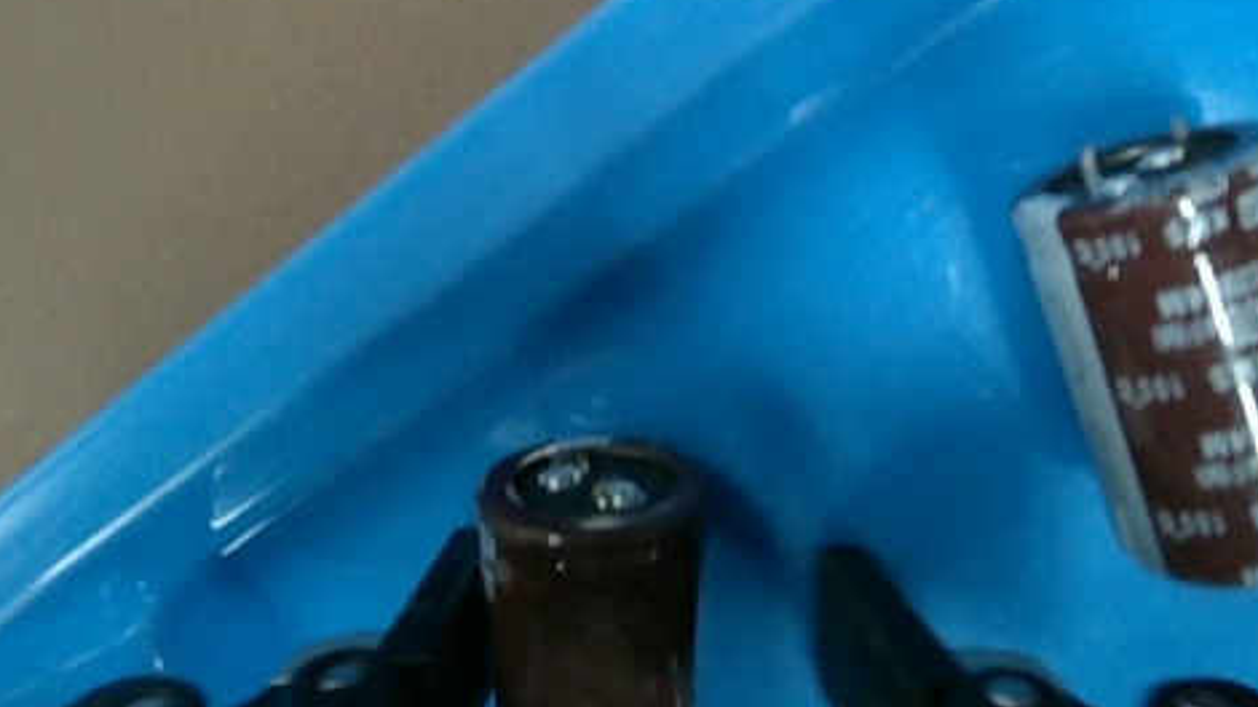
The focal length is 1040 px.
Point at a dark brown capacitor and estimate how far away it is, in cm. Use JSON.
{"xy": [592, 523], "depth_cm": 11.9}
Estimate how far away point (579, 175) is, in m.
0.110
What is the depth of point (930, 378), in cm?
13.8
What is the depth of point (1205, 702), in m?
0.108
